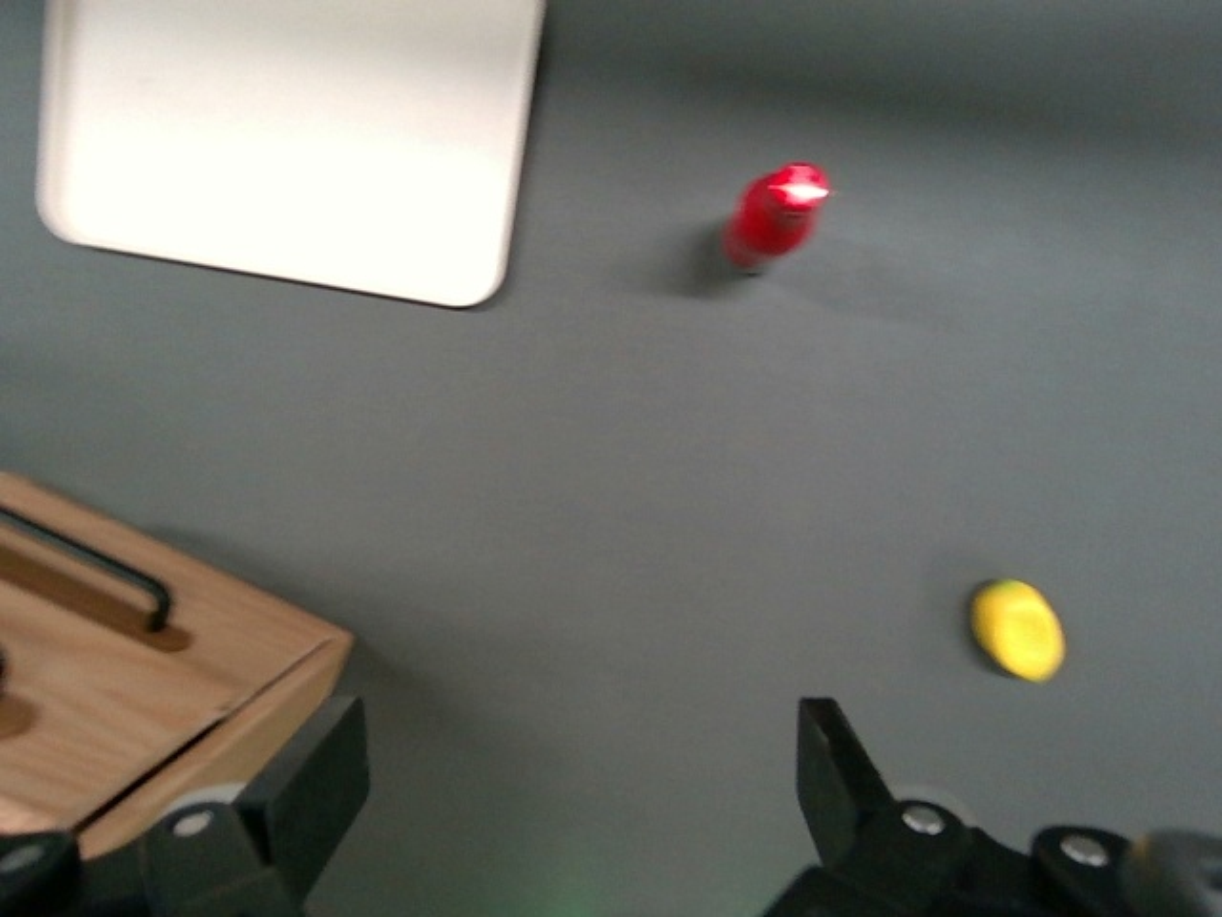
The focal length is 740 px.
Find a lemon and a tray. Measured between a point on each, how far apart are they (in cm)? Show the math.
Lemon: at (1016, 629), depth: about 58.5 cm
Tray: at (287, 146), depth: about 58.5 cm
Gap across the image: about 70.1 cm
Depth gap = 58.5 - 58.5 = 0.0 cm
Total distance = sqrt(gap across the image^2 + depth gap^2) = sqrt(70.1^2 + 0.0^2) = 70.1 cm
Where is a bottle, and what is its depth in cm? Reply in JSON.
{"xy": [776, 213], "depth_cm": 42.3}
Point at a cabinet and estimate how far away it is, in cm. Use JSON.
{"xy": [144, 681], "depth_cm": 45.1}
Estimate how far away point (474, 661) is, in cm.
63.3
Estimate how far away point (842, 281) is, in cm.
58.8
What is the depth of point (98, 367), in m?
0.611
